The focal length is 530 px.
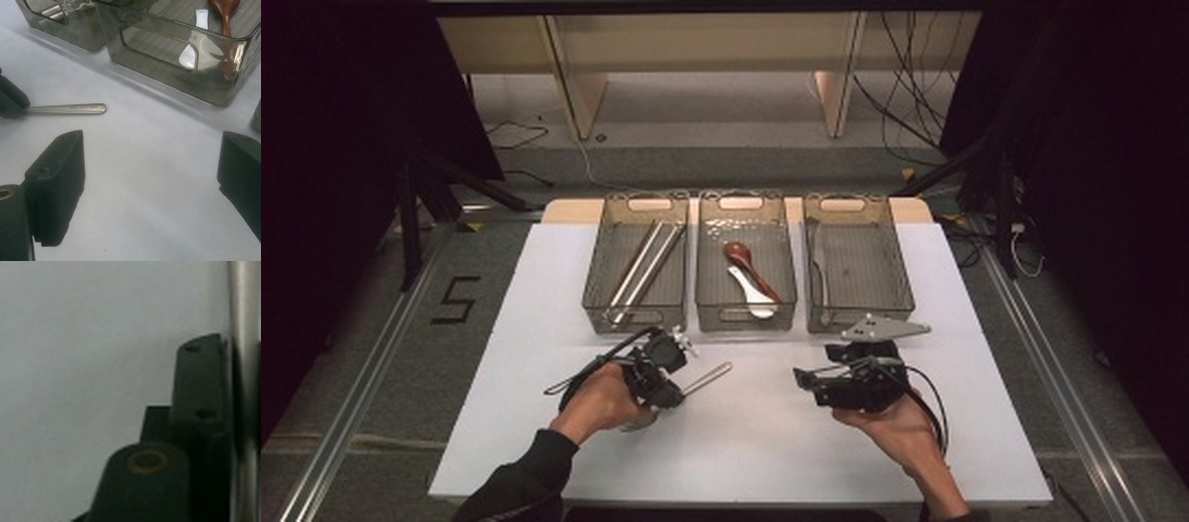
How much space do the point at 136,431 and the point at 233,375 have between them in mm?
28

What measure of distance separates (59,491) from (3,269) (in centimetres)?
4.8

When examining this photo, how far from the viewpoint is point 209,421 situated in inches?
2.80

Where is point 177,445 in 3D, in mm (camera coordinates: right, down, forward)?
(7, 7, 72)

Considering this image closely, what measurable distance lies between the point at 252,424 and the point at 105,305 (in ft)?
0.133

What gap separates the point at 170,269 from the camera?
0.109 metres

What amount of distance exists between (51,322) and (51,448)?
0.026 metres

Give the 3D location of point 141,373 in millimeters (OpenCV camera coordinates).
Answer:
(3, -4, 111)

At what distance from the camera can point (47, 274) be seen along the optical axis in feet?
0.366

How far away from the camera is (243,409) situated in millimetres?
92

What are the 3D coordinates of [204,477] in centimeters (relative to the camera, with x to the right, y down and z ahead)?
(1.0, 1.1, 7.1)

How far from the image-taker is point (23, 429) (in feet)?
0.378

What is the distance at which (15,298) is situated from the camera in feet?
0.370

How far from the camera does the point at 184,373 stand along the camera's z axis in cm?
8.4

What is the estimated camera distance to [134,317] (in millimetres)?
110

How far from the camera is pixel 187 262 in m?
0.108
